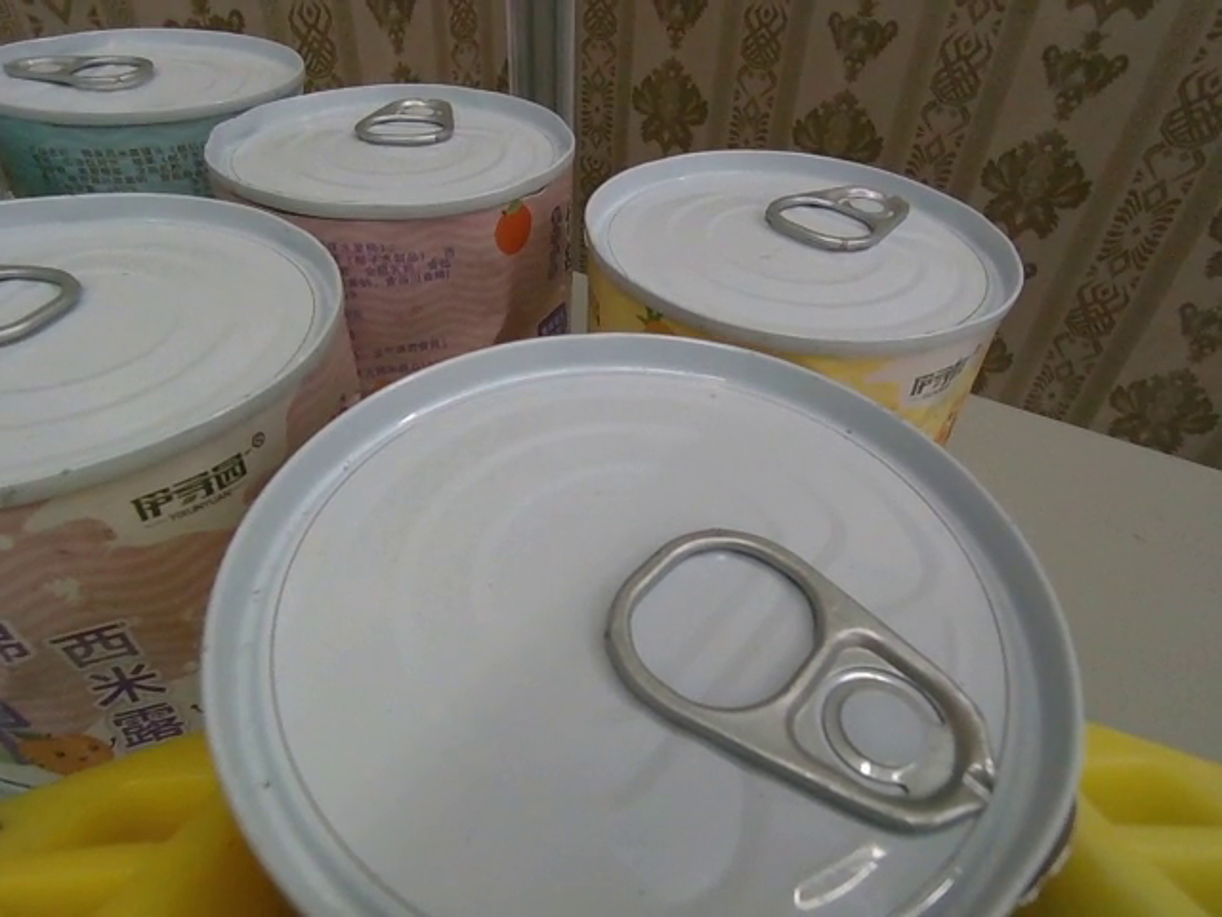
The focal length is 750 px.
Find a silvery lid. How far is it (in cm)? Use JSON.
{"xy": [371, 151], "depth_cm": 15.3}
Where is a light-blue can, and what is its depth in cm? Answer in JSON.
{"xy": [111, 109], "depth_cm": 16.2}
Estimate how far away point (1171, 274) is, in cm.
49.3
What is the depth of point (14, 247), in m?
0.111
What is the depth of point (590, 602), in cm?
6.4
